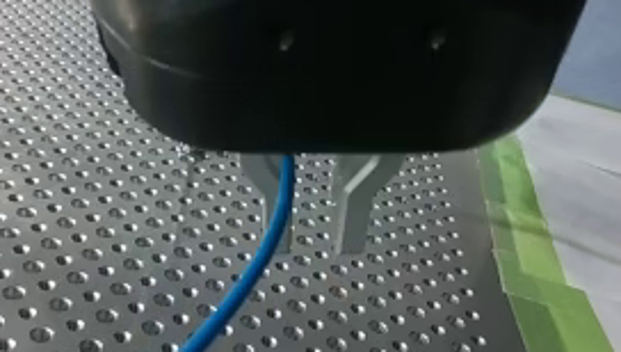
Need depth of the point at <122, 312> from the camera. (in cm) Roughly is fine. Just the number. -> 29
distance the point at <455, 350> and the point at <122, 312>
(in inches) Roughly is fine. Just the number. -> 6
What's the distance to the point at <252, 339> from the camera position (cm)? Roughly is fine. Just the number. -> 30
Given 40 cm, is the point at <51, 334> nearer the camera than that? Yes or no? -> yes
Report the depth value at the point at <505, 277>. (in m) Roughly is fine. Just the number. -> 0.40
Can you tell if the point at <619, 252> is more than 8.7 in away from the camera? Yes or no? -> yes
